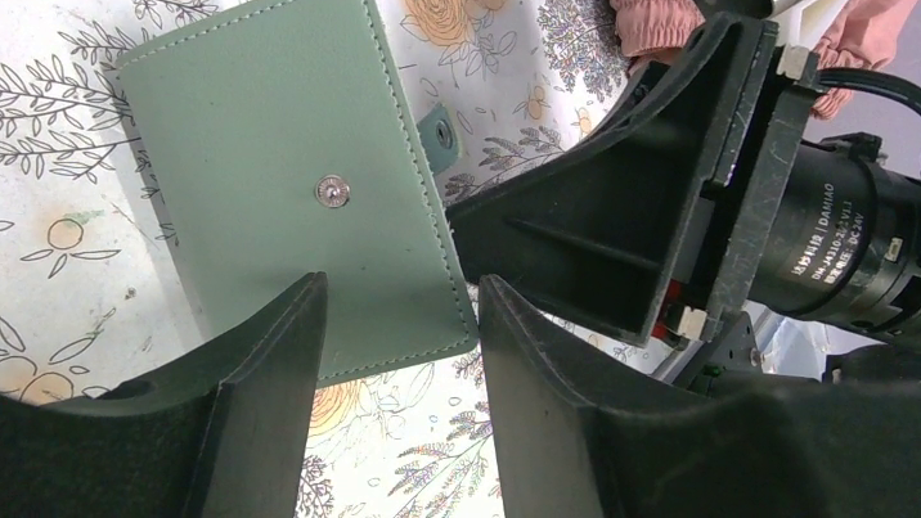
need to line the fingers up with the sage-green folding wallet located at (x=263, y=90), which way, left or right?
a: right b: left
b
